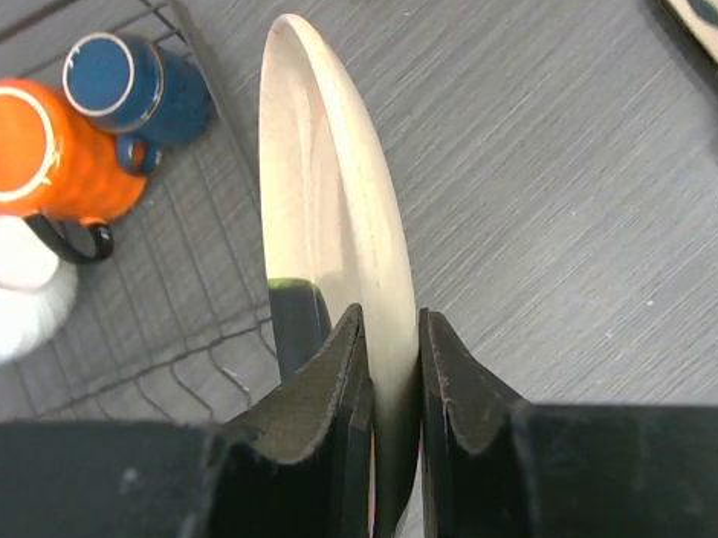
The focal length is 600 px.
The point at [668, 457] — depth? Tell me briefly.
That's 32 mm.
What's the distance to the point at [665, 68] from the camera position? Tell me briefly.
381 mm, roughly.
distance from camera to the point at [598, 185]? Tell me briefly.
Approximately 394 mm.
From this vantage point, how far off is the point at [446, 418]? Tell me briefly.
The camera is 80 mm from the point at [446, 418].
